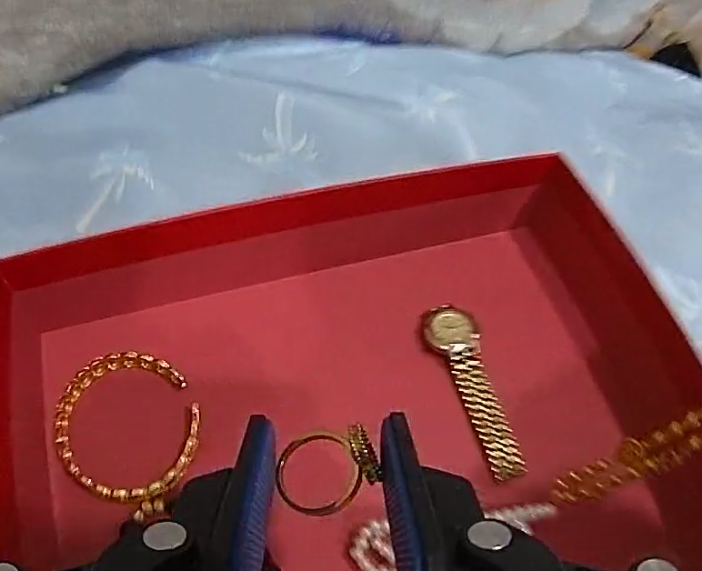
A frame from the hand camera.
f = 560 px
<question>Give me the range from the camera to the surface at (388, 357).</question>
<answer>~22.1 centimeters</answer>
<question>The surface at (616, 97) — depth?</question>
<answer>~32.4 centimeters</answer>
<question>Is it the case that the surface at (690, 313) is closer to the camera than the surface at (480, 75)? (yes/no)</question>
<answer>Yes</answer>
